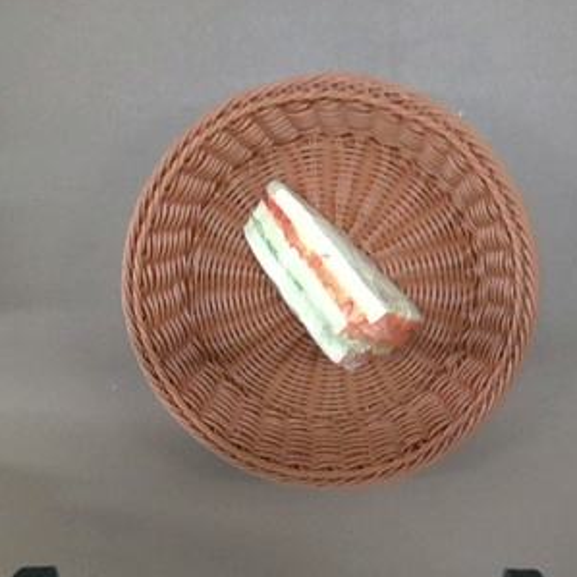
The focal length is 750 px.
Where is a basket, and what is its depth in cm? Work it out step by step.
Pixel: (383, 161)
Opposite edges: (184, 134), (476, 426)
Size in the image = sqrt((476 - 184)^2 + (426 - 134)^2) = 413 px
True size ≈ 29.1 cm
Depth = focal length * true size / size in the image = 750 * 29.1 / 413 = 52.8 cm
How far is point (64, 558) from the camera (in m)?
0.634
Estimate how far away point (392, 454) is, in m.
0.561
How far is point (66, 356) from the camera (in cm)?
59.9
